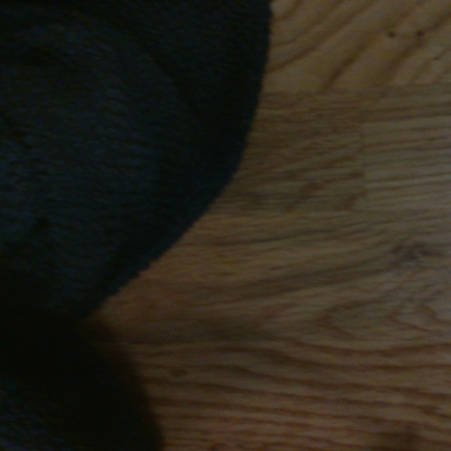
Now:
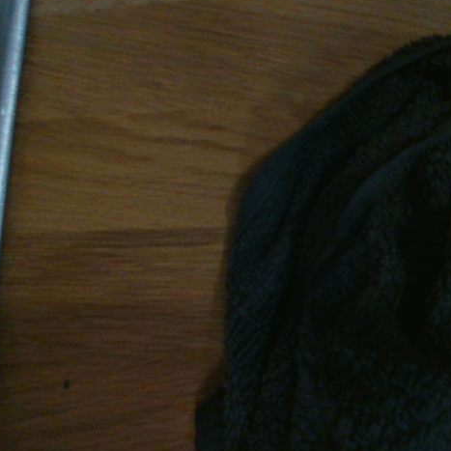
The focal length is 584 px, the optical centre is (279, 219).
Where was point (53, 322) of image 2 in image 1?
out of view
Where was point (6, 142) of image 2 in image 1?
out of view
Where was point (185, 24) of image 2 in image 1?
out of view
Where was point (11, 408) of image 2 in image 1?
out of view
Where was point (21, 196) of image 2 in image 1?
out of view
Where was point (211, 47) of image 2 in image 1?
out of view
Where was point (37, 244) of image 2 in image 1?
out of view
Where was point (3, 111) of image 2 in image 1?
out of view
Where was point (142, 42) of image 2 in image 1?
out of view
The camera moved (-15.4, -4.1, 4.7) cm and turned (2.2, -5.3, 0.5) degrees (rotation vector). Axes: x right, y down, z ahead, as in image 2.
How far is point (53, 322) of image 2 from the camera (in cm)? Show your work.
Same point in image 1: out of view, so can't triangulate
Depth ~ 24.7 cm
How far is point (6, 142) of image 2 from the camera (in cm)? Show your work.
Same point in image 1: out of view, so can't triangulate
Depth ~ 25.6 cm
